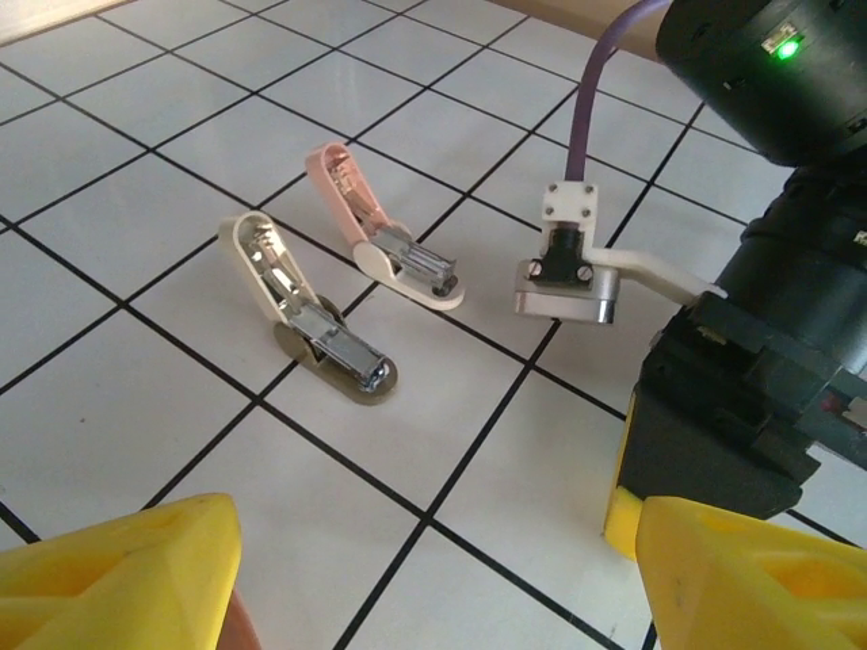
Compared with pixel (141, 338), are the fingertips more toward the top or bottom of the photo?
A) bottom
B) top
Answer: A) bottom
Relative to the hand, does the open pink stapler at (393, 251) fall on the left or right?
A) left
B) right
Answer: A) left
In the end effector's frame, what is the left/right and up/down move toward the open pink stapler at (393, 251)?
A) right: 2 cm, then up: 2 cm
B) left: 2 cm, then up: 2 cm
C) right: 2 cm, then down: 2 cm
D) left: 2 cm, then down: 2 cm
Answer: D) left: 2 cm, then down: 2 cm
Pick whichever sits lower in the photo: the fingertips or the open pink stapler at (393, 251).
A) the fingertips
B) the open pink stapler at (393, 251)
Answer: A) the fingertips
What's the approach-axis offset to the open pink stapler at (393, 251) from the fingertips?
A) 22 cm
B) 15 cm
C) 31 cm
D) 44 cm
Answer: A) 22 cm
